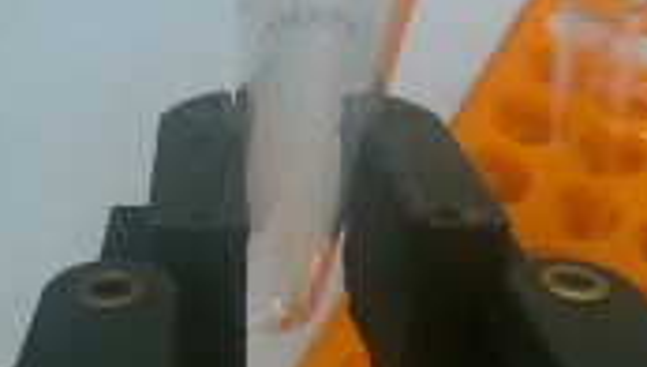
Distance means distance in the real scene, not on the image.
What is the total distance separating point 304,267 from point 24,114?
0.22 metres

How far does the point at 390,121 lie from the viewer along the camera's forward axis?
95 millimetres

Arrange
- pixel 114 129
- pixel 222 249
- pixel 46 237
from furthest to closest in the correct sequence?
pixel 114 129 > pixel 46 237 > pixel 222 249

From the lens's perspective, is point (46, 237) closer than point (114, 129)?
Yes

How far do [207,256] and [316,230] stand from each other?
0.02 m

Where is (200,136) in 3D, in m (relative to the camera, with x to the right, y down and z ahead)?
(-0.014, -0.005, 0.092)

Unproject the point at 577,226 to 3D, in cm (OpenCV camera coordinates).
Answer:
(6.1, 1.0, 20.5)

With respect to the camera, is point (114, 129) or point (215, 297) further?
point (114, 129)

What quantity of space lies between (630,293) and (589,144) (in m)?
0.15

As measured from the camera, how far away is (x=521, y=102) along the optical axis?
0.23 m

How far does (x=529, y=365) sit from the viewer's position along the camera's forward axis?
0.231ft

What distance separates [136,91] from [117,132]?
0.070ft

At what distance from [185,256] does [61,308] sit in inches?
0.54

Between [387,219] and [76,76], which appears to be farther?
[76,76]

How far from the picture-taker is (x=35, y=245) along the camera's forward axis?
0.26 m

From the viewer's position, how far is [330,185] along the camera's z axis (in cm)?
9.0

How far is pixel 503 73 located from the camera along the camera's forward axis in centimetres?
23.9

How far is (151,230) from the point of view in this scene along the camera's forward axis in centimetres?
7.7

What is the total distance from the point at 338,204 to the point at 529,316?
2.9 cm

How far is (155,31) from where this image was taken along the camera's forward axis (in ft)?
1.06

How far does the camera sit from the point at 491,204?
81 mm

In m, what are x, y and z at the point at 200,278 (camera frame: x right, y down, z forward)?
(-0.012, 0.009, 0.078)

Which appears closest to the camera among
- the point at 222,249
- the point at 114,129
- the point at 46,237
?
the point at 222,249
